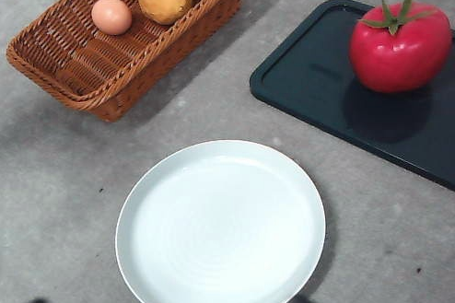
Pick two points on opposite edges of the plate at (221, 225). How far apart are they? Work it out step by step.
Real size ≈ 18.4 cm
Edges: (116, 234), (324, 234)
Size in pixels = 324 - 116 = 208 px
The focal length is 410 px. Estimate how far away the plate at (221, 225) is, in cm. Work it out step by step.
Distance = focal length × real size / size in pixels = 410 × 18.4 / 208 = 36.3 cm
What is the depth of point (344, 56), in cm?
43.9
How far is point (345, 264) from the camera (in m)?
0.337
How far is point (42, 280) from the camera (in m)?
0.410
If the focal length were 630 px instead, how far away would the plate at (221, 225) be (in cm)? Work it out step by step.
Distance = focal length × real size / size in pixels = 630 × 18.4 / 208 = 55.7 cm
